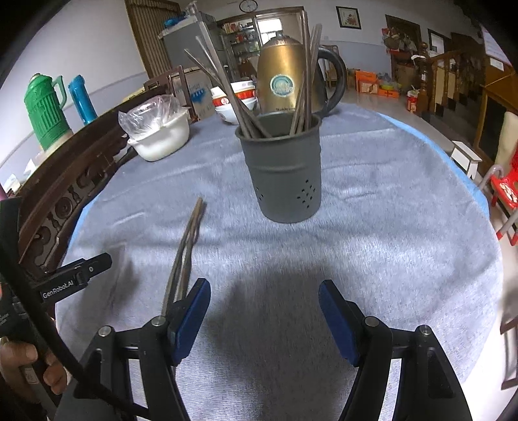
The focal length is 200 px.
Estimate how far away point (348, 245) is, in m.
0.183
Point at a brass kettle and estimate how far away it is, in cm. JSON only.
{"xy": [281, 59], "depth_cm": 29.8}
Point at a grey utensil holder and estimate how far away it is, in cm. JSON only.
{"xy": [283, 164], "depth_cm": 16.1}
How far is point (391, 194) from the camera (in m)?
0.215
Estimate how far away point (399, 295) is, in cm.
13.8
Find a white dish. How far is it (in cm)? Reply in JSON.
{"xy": [161, 143], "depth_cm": 41.0}
